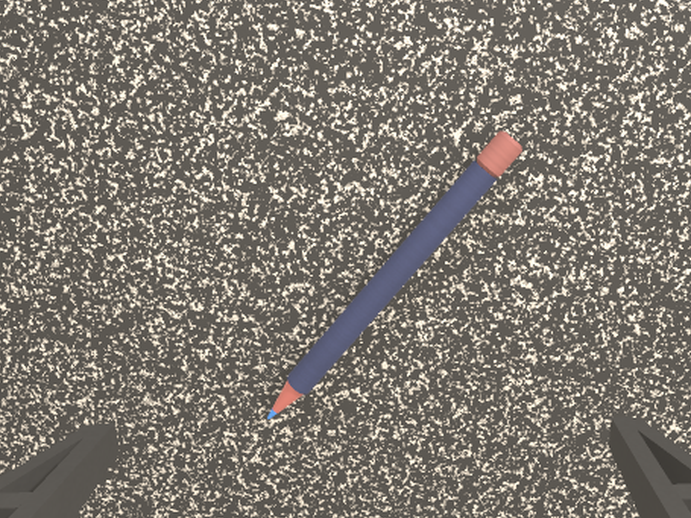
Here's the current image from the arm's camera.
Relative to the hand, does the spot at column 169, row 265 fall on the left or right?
left
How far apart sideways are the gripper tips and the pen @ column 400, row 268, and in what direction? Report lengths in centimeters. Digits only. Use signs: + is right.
0.5
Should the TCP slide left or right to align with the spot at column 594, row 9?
right
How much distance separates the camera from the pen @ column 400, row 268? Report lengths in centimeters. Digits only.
16.7
